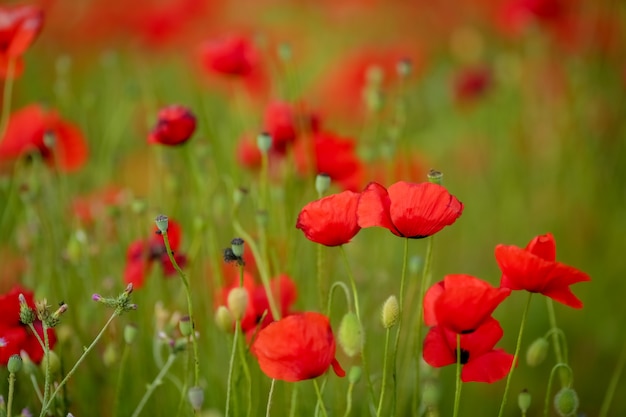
Report the longest visible dimension of the red poppy flower at (408, 208).
around 0.057 meters

Along the viewing direction, how far away is the red poppy flower at (408, 208)?
around 0.709 meters

